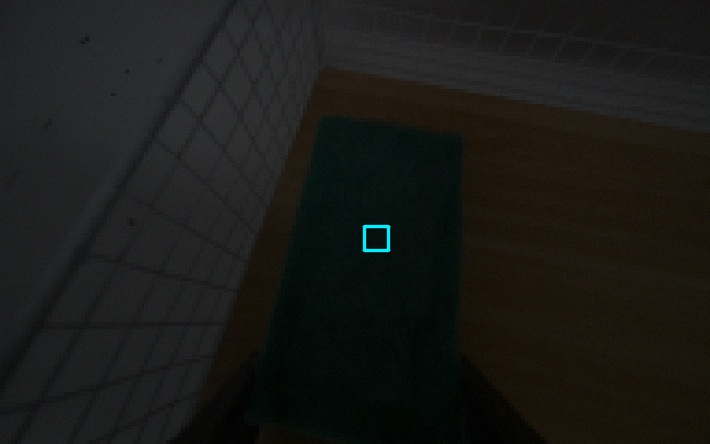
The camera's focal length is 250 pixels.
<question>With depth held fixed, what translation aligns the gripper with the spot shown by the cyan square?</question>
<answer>right by 0.010 m; up by 0.036 m</answer>
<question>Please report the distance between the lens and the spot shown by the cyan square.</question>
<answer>approx. 0.099 m</answer>
